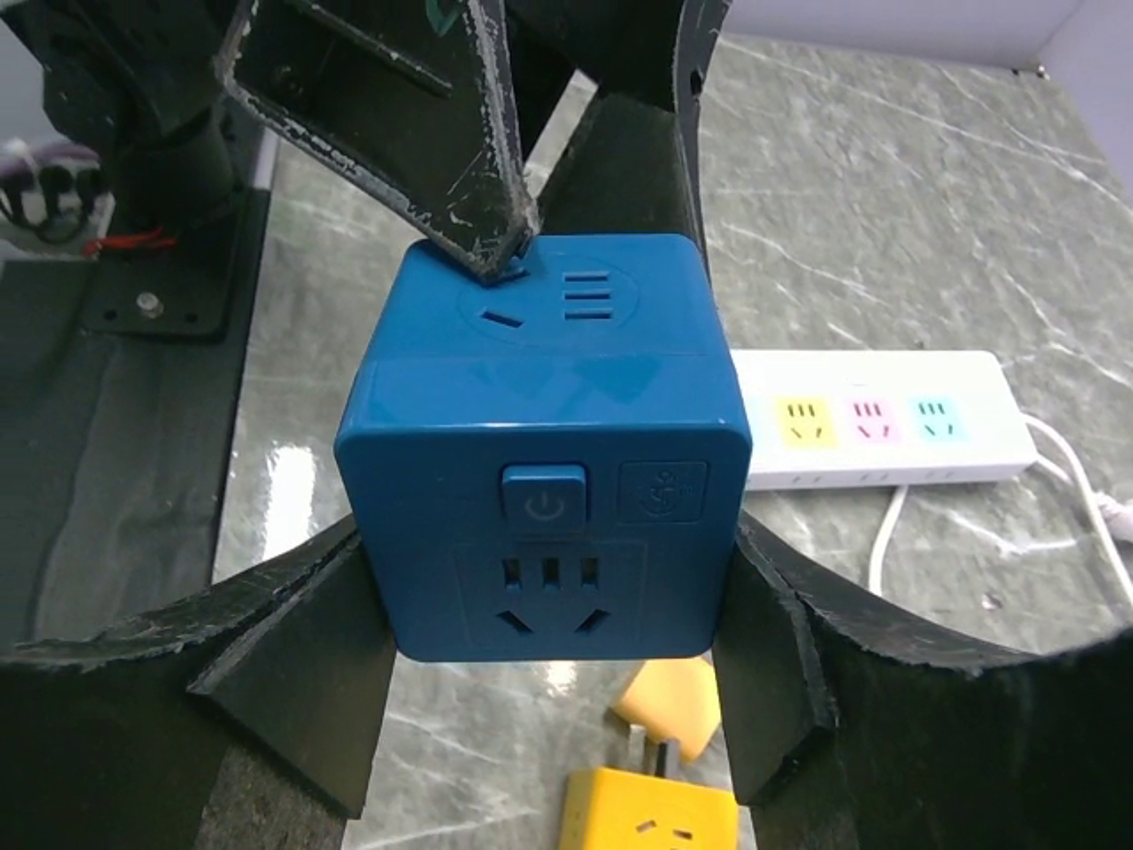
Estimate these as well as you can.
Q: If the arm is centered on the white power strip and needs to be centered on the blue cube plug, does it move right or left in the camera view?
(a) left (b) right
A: a
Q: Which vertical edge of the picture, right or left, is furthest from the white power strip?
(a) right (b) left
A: b
